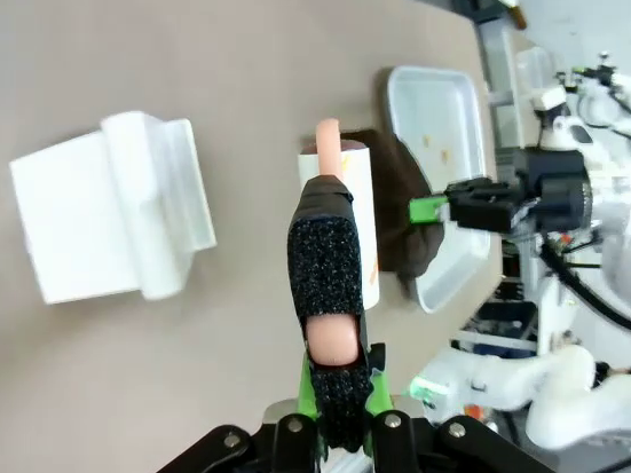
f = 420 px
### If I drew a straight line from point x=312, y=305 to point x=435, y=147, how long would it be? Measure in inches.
It comes to 23.9 inches.

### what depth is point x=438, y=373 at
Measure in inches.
It's 34.2 inches away.

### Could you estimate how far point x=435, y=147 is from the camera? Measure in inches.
Roughly 25.6 inches.

